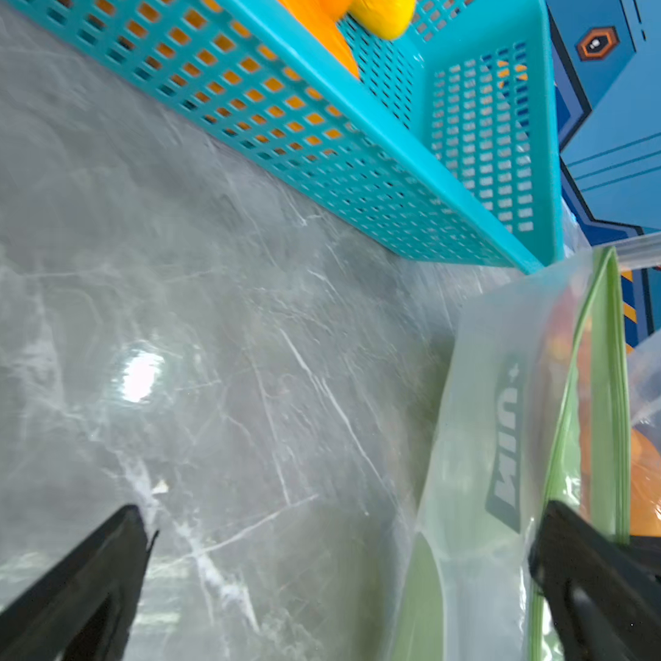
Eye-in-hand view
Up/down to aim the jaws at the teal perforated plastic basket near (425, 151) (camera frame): up
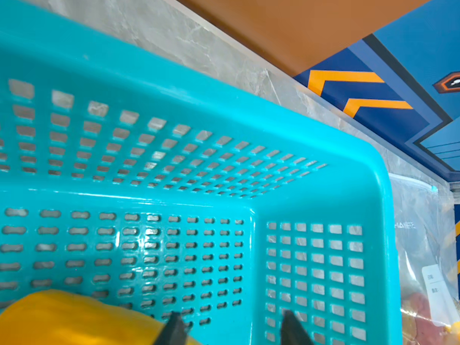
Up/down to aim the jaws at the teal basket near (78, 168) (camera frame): up
